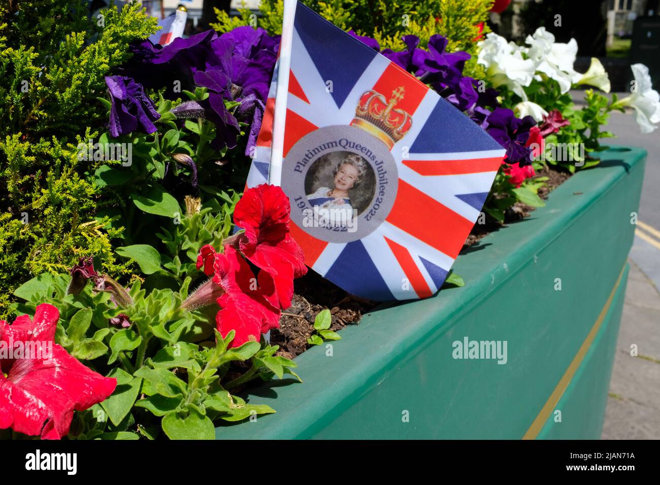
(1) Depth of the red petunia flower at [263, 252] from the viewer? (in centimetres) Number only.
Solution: 52.4
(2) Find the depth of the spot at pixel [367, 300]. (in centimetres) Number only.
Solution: 66.0
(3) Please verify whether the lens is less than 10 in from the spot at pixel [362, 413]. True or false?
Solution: false
